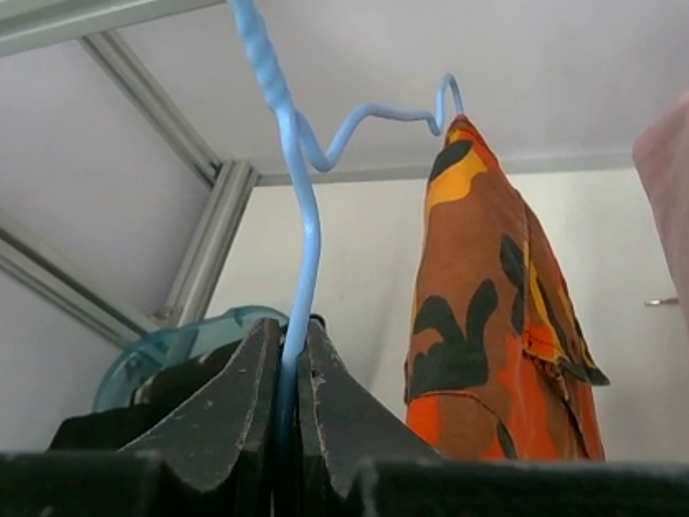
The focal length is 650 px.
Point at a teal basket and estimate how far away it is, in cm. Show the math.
Location: (166, 347)
Edges: (97, 390), (260, 306)
Apparent span = √((260 − 97)² + (390 − 306)²) = 183 px
True span ≈ 20.7 cm
Depth = focal length × true span / apparent span = 650 × 20.7 / 183 = 73.5 cm
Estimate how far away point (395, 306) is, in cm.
70.8
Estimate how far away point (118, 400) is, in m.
0.712
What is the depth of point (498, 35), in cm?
61.5
